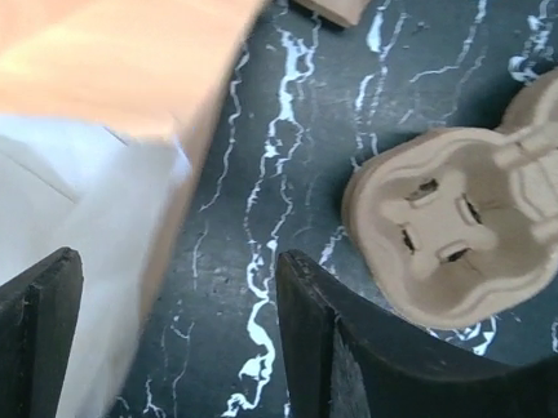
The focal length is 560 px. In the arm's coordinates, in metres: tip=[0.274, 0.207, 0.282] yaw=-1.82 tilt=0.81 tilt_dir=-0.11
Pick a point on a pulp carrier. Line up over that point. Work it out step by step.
Pulp carrier: at (547, 176)
Where the gripper would land: (243, 190)
Error right in the image ≈ 0.176 m
Error up in the image ≈ 0.014 m
Image right, in the arm's axes = (cos(yaw), sin(yaw)) = (cos(-1.82), sin(-1.82)) = (-0.247, -0.969)
Image up, in the arm's axes = (-sin(yaw), cos(yaw)) = (0.969, -0.247)
Move = error right × image right + error up × image up = 0.176 × (-0.247, -0.969) + 0.014 × (0.969, -0.247) = (-0.030, -0.174) m
Target = tip + move = (0.274, 0.207) + (-0.030, -0.174) = (0.244, 0.033) m
Length of the move = √((-0.030)² + (-0.174)²) = 0.177 m
Lined up to begin with (within 0.02 m)? 0.177 ≥ 0.02, so no
